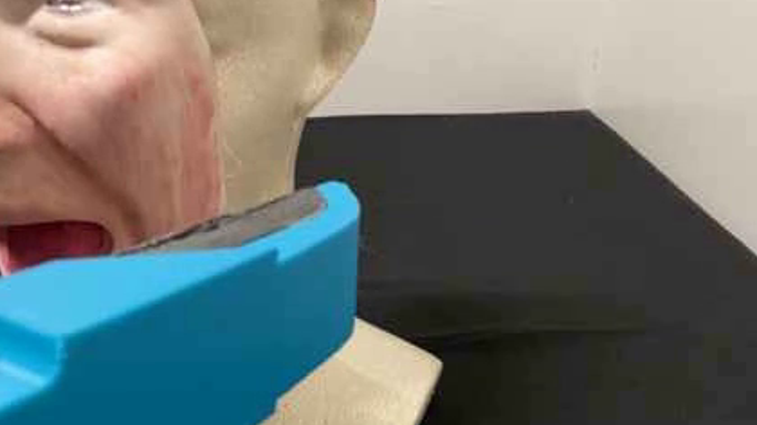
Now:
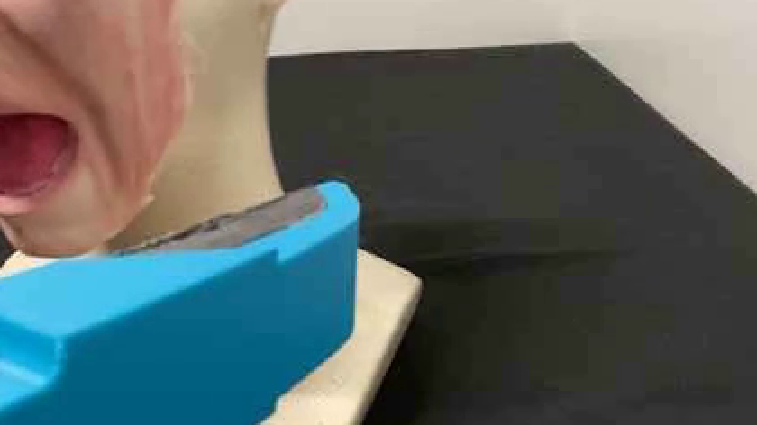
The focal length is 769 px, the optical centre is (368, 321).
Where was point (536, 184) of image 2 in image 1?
[553, 256]
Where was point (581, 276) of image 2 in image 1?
[601, 355]
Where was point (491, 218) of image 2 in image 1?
[509, 291]
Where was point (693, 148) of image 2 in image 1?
[710, 222]
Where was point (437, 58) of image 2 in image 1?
[453, 123]
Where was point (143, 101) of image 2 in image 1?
[179, 207]
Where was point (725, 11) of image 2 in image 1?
[742, 91]
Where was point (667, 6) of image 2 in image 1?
[683, 81]
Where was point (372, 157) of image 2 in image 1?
[389, 224]
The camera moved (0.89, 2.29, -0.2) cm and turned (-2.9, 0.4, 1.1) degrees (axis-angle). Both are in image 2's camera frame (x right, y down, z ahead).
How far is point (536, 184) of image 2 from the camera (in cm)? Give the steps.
Match in image 1: (553, 256)
Lens distortion: small
Corrected for the turn = (553, 256) rotated by (2.9, -0.4, -1.1) degrees = (547, 213)
Shift in y = 213 - 184 = 29 px
Pixels from centre = 213 - 321 = -108 px
Depth = (focal length × move down - pixels from centre × move ahead) / shift = (769 × 2.29 - (-108) × (-0.2)) / 29 = (1761.01 - 21.6) / 29 = 1739.41 / 29 = 60.0 cm
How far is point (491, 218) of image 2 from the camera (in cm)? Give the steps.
Match in image 1: (509, 291)
Lens distortion: small
Corrected for the turn = (509, 291) rotated by (2.9, -0.4, -1.1) degrees = (503, 249)
Shift in y = 249 - 218 = 31 px
Pixels from centre = 249 - 321 = -72 px
Depth = (focal length × move down - pixels from centre × move ahead) / shift = (769 × 2.29 - (-72) × (-0.2)) / 31 = (1761.01 - 14.4) / 31 = 1746.61 / 31 = 56.3 cm
